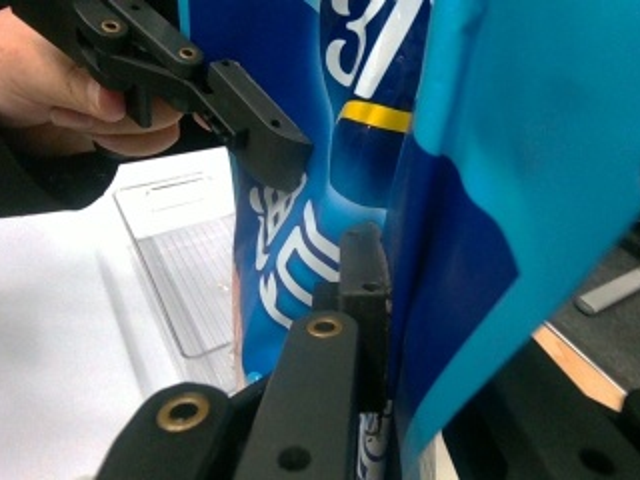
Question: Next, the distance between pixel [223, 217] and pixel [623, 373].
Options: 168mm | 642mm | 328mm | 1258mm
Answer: 1258mm

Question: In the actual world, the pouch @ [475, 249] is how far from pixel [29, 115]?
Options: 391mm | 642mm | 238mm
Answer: 238mm

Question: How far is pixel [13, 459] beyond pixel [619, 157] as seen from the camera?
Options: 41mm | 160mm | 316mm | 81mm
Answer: 316mm

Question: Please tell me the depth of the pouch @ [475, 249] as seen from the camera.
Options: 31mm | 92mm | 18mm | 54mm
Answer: 54mm

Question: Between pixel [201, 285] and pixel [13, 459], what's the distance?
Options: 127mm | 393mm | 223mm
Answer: 223mm

